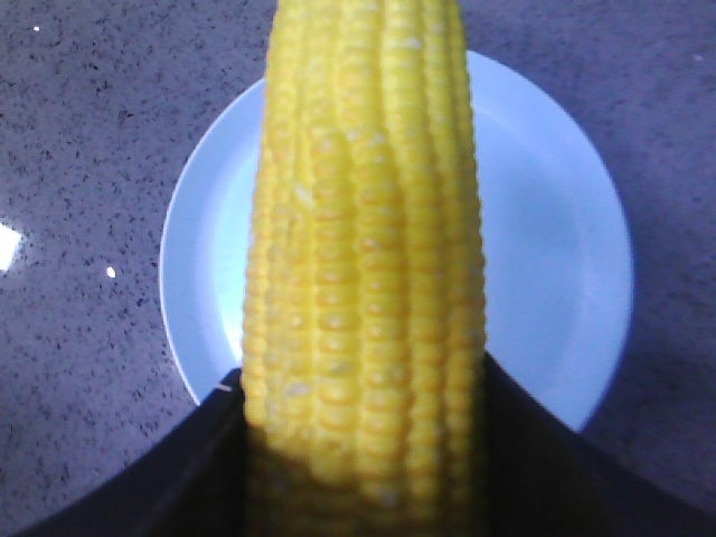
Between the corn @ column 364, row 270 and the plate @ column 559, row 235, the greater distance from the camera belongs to the plate.
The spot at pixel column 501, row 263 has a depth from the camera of 227mm.
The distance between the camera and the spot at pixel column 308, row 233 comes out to 88mm.
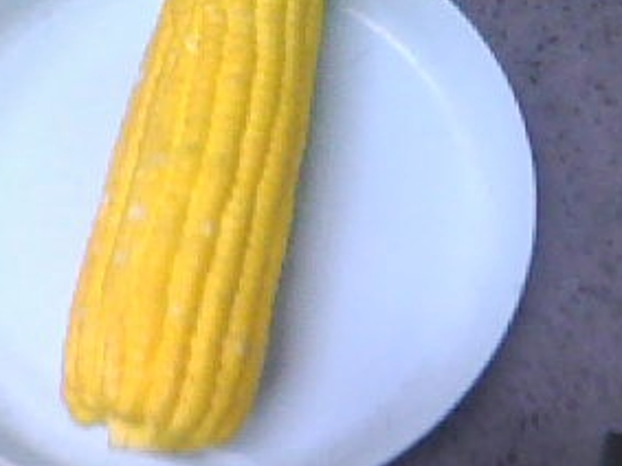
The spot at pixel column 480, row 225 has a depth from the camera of 309mm.
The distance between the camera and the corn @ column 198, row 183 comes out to 267mm.
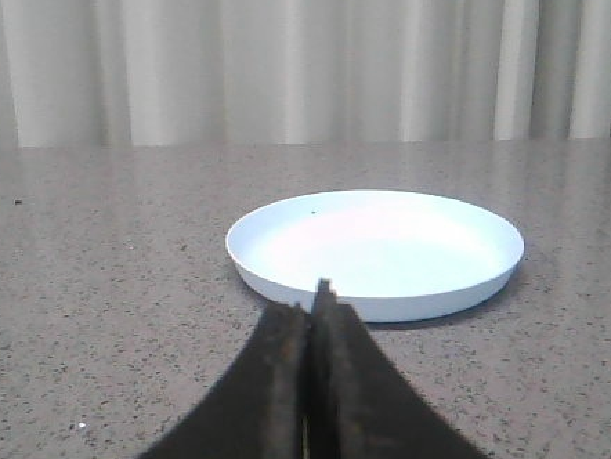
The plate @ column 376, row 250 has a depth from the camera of 457mm.
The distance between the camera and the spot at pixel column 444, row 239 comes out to 471mm.
